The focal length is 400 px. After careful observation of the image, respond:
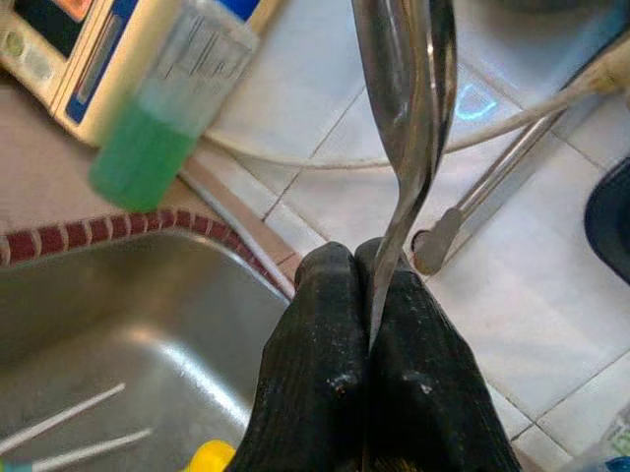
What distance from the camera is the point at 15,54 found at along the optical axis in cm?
32.2

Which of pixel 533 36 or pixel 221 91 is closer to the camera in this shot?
pixel 221 91

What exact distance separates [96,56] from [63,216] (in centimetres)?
12.9

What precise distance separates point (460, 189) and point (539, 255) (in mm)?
108

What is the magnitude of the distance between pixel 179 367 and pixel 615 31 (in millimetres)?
530

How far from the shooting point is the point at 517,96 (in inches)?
15.32

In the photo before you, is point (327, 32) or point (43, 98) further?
point (327, 32)

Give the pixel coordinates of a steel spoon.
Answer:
[404, 88]

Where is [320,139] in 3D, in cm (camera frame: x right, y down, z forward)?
(0.8, -10.6, 44.9)

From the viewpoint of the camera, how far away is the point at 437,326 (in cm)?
6.2

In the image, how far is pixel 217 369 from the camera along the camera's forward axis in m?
0.415

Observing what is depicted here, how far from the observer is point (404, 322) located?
62 millimetres

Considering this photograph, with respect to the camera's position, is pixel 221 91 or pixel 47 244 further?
pixel 221 91

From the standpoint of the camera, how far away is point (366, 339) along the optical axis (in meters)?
0.062

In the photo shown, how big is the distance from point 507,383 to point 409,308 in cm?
45.4

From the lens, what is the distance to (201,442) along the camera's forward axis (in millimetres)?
369

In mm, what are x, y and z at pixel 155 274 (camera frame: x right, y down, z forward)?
(-149, 40, 371)

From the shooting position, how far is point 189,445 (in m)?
0.359
